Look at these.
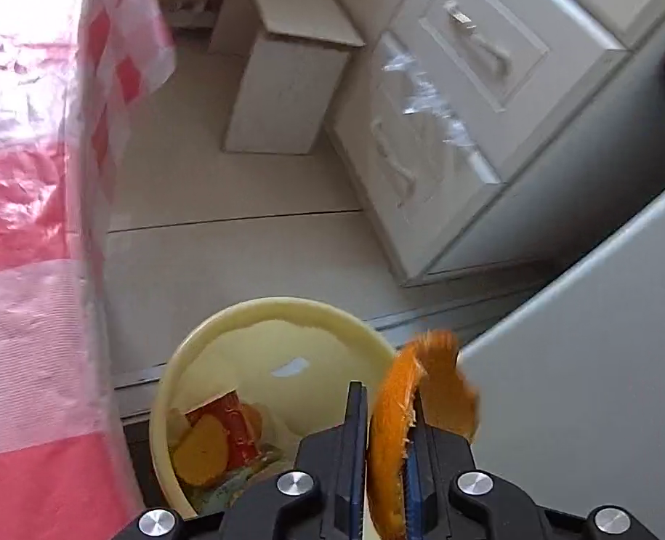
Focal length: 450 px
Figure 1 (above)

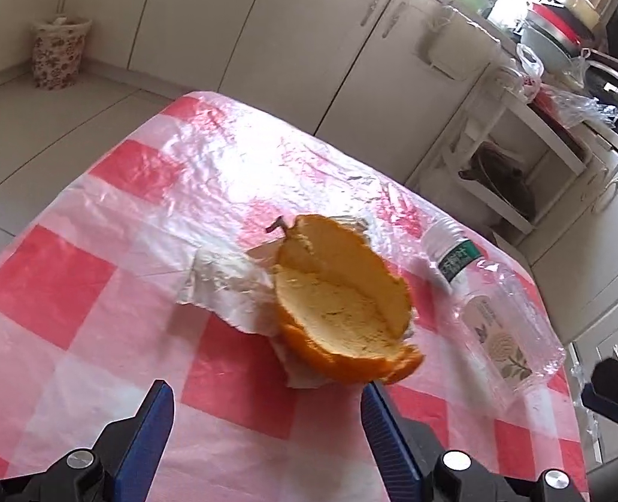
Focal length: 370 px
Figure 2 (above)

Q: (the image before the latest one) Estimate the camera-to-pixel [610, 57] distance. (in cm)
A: 34.8 centimeters
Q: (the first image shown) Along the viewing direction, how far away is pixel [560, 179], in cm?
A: 52.8 centimeters
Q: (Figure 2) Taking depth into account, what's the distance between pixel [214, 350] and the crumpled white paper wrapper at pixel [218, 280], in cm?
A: 3.5 centimeters
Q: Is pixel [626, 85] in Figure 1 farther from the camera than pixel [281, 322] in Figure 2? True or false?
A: True
